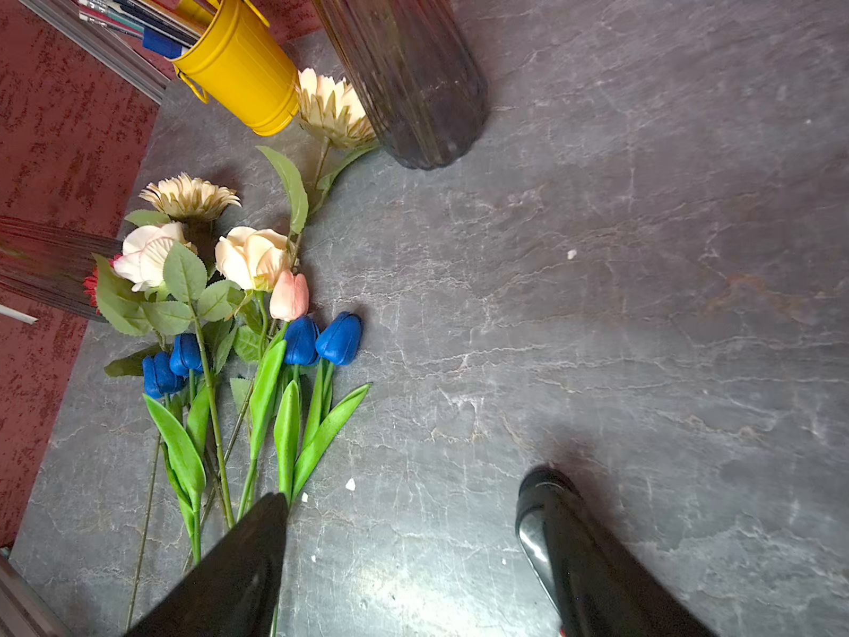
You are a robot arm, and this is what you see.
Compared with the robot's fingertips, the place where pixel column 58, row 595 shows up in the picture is lower.
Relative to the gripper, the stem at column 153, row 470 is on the left.
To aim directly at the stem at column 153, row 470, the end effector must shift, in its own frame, down.
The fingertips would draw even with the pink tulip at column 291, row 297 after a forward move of 24 centimetres.
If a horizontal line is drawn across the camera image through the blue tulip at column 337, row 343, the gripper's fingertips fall below it.
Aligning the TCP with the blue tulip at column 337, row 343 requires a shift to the left.
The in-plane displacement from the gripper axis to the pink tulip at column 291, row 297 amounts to 11 centimetres left and 5 centimetres down.
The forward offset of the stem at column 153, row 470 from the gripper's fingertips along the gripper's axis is 20 centimetres.
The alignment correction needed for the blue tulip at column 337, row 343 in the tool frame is 6 centimetres left and 7 centimetres down.
